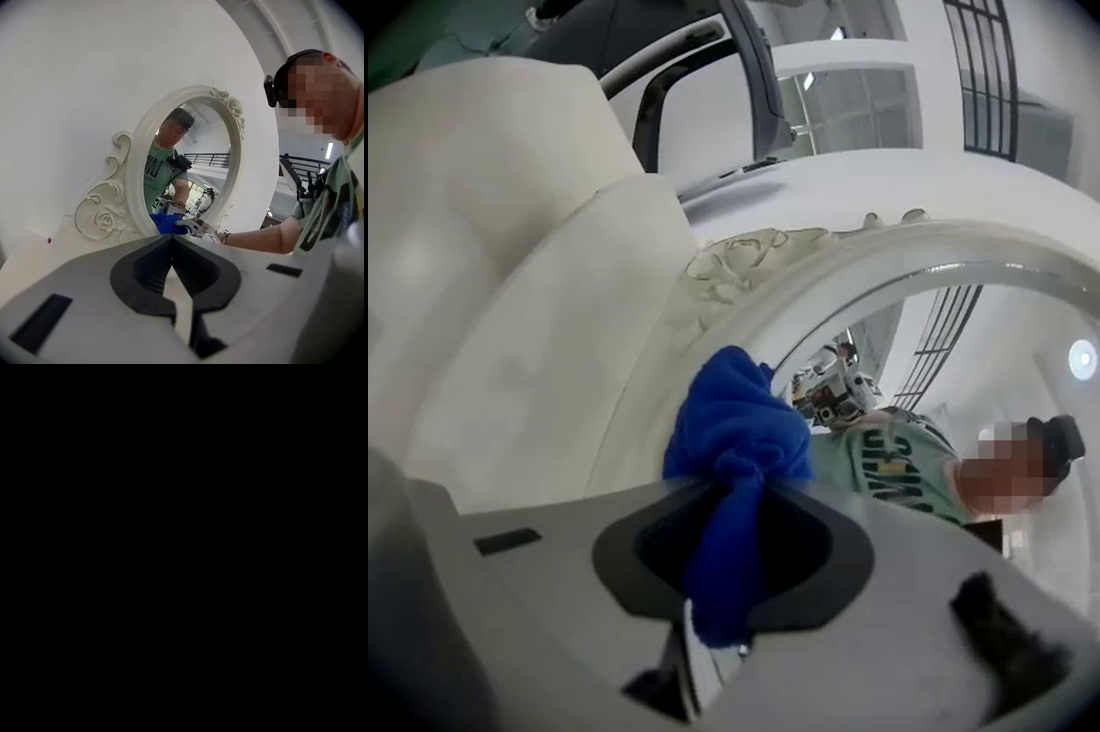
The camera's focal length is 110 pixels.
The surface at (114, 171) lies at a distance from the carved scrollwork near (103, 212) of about 11.8 cm.
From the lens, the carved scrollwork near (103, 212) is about 23.6 cm away.
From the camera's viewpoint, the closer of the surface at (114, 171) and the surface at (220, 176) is the surface at (114, 171).
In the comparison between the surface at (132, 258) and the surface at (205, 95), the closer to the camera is the surface at (132, 258).
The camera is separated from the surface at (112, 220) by 24.9 cm.
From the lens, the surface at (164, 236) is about 9.8 cm away.
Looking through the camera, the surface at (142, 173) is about 27.4 cm away.
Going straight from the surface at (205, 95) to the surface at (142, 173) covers 35.7 cm.
